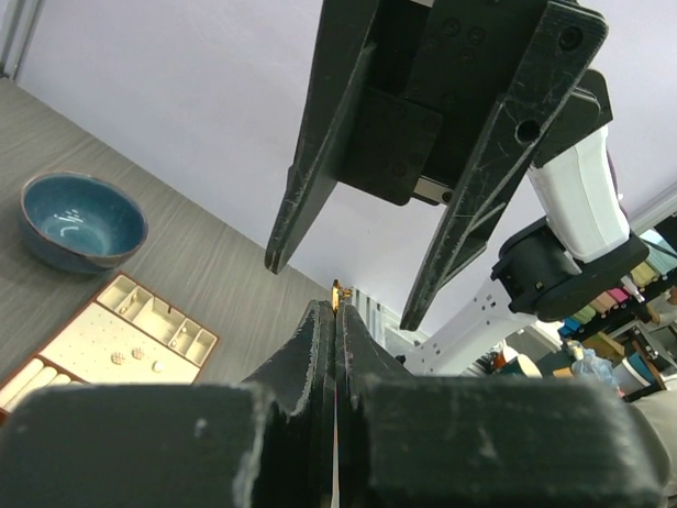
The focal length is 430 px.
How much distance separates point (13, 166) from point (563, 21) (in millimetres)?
672

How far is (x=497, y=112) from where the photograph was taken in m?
0.152

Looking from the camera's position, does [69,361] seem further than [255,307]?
No

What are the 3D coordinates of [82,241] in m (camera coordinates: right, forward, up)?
(-0.331, 0.558, 0.016)

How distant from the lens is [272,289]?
76.2 cm

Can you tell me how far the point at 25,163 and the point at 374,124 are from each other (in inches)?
23.81

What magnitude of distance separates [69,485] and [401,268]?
891 millimetres

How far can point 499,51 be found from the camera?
15.8cm

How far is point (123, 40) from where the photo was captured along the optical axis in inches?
26.66

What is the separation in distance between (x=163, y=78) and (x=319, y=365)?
0.746 metres

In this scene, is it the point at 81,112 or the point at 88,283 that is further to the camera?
the point at 81,112

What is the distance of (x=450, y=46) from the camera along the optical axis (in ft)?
0.530

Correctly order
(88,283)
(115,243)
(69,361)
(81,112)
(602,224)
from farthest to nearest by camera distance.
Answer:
(81,112) → (115,243) → (88,283) → (69,361) → (602,224)

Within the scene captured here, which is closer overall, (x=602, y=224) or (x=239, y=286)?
(x=602, y=224)

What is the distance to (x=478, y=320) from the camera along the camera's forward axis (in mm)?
521

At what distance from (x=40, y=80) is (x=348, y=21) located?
30.67 inches

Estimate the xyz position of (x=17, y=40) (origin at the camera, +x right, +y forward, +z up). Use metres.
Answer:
(-0.503, 0.675, 0.334)

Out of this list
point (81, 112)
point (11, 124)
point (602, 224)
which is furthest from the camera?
point (81, 112)

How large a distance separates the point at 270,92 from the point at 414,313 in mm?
642

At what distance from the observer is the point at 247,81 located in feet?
2.295

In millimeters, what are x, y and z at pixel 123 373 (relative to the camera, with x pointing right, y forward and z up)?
(-234, 469, -130)

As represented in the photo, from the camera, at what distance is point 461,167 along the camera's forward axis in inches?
7.48

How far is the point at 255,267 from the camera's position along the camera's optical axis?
77.3 centimetres
